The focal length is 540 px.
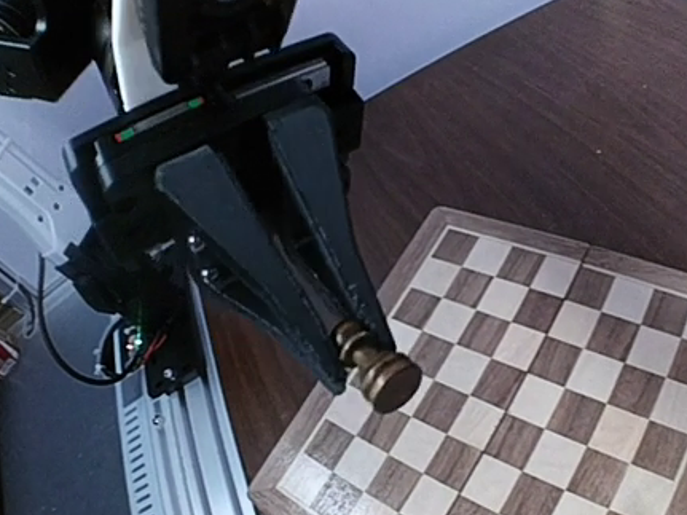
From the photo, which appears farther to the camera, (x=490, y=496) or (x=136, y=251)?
(x=490, y=496)

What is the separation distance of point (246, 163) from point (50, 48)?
12.2 cm

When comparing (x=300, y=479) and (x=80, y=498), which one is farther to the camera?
(x=80, y=498)

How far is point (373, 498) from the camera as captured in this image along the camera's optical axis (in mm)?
333

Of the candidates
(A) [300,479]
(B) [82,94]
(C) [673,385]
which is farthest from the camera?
(B) [82,94]

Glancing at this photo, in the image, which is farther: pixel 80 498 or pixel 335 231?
pixel 80 498

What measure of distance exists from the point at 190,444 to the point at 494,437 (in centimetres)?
27.5

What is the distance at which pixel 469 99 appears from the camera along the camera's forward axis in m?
0.576

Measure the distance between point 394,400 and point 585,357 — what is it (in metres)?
0.241

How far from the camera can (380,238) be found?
1.659 feet

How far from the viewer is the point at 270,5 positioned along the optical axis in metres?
0.115

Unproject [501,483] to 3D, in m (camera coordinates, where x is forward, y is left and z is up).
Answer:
(0.302, -0.095, -0.139)

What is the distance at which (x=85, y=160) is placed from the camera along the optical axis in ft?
0.496

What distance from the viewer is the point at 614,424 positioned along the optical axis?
29.2cm

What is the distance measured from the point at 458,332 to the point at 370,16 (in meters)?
0.448

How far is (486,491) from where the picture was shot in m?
0.303

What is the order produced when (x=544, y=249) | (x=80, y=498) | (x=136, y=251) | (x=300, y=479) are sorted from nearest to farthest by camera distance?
(x=136, y=251) → (x=300, y=479) → (x=544, y=249) → (x=80, y=498)

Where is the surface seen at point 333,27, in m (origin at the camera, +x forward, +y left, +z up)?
(0.636, 0.016, 0.286)

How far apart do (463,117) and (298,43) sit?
0.420 m

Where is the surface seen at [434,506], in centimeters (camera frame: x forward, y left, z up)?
(31.2, -5.5, -15.6)

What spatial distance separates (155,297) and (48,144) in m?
0.207

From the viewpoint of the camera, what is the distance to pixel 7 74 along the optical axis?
8.50 inches

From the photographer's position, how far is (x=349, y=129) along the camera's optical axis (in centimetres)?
20.4
